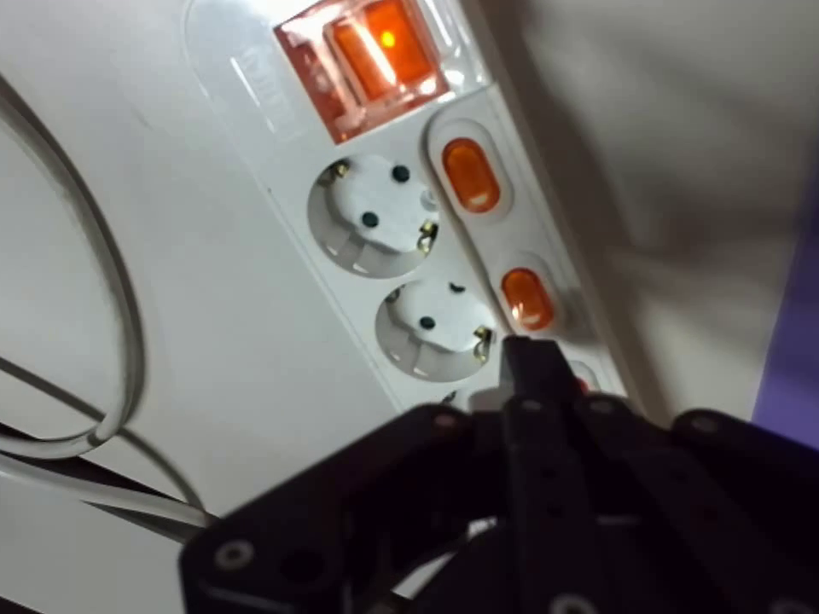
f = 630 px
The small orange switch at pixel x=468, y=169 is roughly one centimetre across.
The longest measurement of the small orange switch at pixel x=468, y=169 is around two centimetres.
